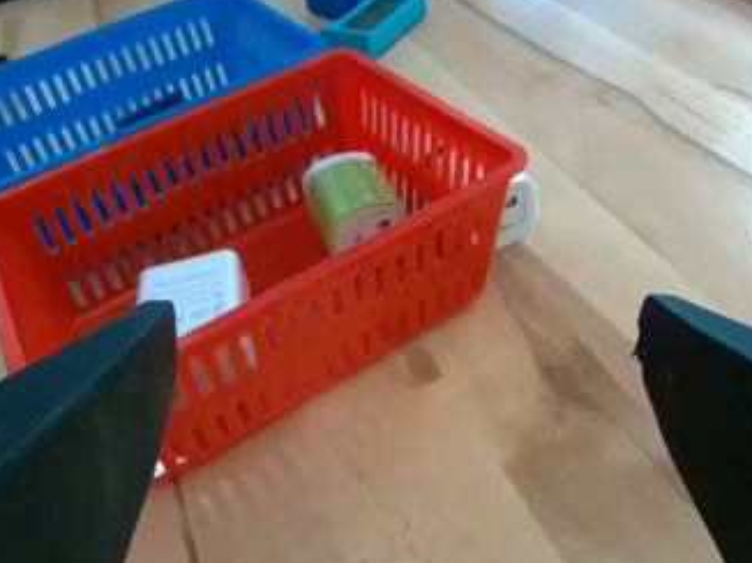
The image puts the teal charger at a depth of 43.5cm.
